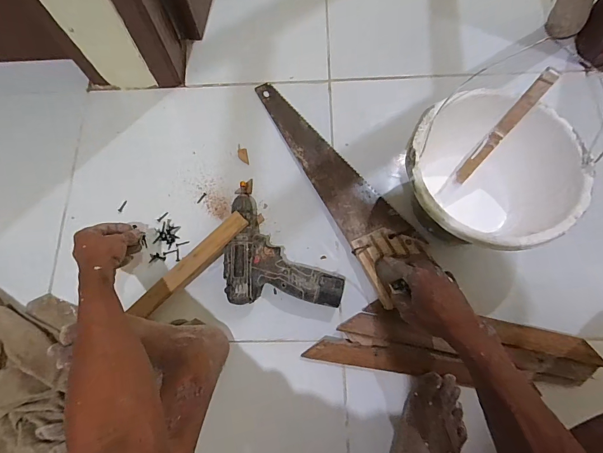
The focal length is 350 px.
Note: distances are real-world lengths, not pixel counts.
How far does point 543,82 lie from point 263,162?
0.44 m

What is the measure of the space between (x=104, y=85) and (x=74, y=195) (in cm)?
23.5

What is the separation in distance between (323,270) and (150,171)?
375 millimetres

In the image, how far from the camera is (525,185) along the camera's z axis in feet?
1.82

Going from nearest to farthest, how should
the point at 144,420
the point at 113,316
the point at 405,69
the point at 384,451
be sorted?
the point at 144,420 < the point at 113,316 < the point at 384,451 < the point at 405,69

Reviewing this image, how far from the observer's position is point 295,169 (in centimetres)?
65.1

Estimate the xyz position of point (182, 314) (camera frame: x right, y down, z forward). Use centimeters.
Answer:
(-19.9, 14.6, 58.0)

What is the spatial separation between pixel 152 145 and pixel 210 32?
282 millimetres

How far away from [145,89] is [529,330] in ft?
2.66

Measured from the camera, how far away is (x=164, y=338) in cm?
46.4

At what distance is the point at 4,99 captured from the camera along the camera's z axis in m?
0.90

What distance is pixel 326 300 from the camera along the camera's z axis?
547mm

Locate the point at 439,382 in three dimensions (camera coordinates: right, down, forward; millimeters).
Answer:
(201, 228, 524)

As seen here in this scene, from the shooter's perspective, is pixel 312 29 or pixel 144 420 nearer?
pixel 144 420

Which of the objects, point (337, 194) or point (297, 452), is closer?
point (297, 452)

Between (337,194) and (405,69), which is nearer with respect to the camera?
(337,194)

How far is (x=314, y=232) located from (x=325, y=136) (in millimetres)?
192

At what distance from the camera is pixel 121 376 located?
34.7cm

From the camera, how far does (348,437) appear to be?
528mm

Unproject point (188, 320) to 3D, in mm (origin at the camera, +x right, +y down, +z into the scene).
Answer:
(-187, 154, 577)

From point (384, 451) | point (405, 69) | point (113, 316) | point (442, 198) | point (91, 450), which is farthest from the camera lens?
point (405, 69)

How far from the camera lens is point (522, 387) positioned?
375 millimetres

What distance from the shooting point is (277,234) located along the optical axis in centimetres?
62.6
